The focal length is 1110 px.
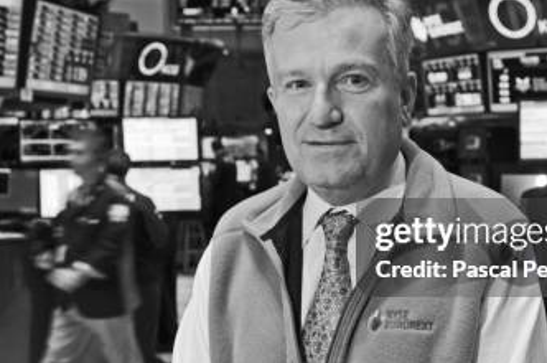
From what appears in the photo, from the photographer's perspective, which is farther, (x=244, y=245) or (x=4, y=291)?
(x=4, y=291)

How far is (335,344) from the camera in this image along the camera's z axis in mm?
1580

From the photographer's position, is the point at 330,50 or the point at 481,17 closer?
the point at 330,50

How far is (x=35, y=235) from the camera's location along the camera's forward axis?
7193 millimetres

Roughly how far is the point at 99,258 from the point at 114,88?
823 centimetres

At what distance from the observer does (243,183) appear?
16.3 metres

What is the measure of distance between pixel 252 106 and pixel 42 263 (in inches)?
484

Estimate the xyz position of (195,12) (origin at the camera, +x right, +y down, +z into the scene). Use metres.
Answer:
(-1.22, -2.64, 17.23)

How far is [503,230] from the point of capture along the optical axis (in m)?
1.59

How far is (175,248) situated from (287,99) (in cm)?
743

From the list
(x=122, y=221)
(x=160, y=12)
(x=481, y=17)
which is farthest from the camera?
(x=160, y=12)

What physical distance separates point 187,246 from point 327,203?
12.3m

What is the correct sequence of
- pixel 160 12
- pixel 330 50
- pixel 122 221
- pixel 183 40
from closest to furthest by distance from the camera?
pixel 330 50 → pixel 122 221 → pixel 183 40 → pixel 160 12

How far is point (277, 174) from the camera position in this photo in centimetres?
1169

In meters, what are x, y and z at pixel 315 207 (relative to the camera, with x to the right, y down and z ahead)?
(0.06, 0.04, 1.67)

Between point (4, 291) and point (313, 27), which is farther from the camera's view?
point (4, 291)

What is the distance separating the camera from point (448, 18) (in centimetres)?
1103

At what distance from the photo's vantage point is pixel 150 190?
10004mm

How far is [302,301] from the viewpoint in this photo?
165 centimetres

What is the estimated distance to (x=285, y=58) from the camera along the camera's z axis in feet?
5.02

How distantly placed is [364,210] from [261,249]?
167 millimetres

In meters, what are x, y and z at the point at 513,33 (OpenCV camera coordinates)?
(2.26, -1.39, 10.41)

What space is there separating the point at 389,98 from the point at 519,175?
8.17 m
